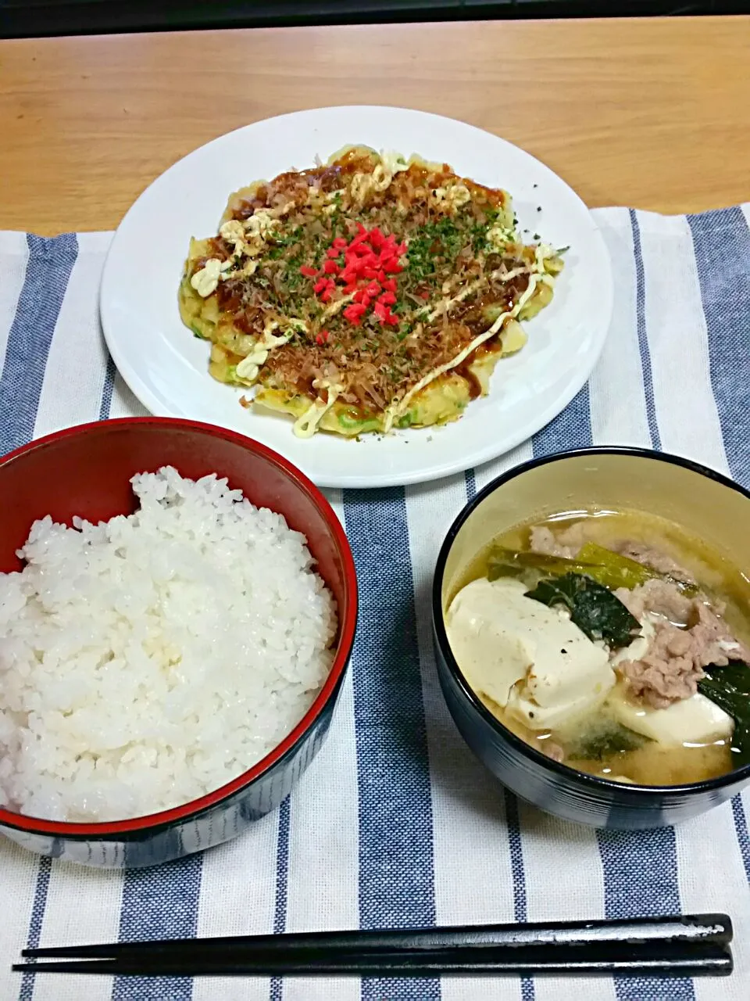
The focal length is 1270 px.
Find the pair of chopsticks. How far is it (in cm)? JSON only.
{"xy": [423, 949], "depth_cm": 41.0}
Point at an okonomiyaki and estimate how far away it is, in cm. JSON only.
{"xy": [365, 292], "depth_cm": 58.9}
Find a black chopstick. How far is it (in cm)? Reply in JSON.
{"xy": [423, 964], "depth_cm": 40.7}
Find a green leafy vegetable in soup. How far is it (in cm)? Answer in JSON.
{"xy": [589, 608], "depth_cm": 42.8}
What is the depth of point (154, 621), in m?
0.446
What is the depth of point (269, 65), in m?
0.722
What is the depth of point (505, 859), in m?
0.440
